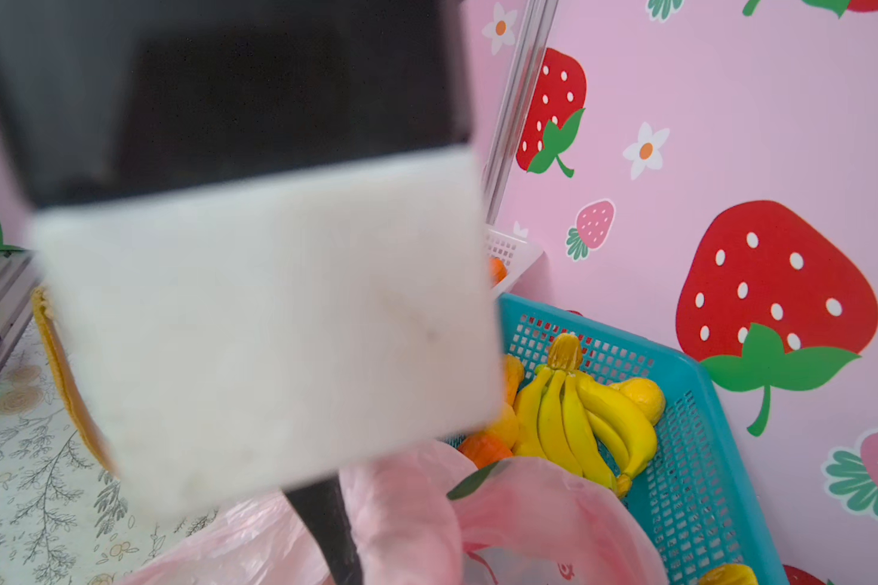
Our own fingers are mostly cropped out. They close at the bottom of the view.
State whether the blue basket @ <691, 500> appears left or right of the gripper.
[a] left
[b] right
b
If the hand keeps moving straight where it points, how far until the fingertips are level with the blue basket @ <691, 500>?
[a] 97.8 cm
[b] 44.7 cm
[c] 20.5 cm
c
